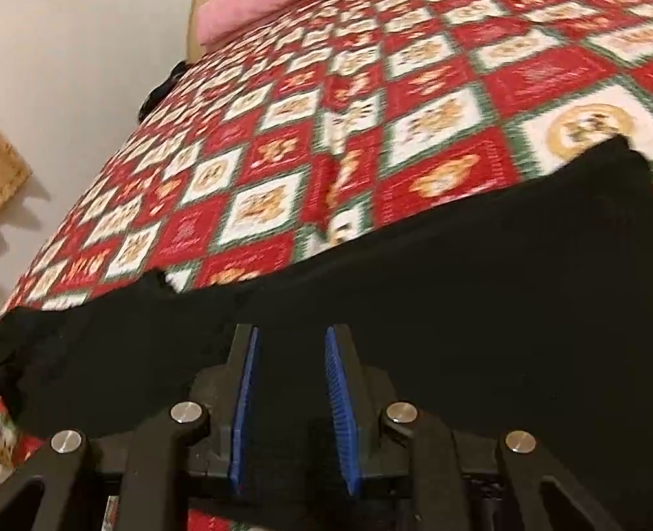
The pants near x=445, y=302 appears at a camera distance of 6 in.
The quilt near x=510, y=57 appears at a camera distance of 11 in.
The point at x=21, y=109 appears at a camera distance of 53 in.
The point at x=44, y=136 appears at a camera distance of 58 in.
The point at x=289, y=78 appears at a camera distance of 23 in.
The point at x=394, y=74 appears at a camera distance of 16 in.
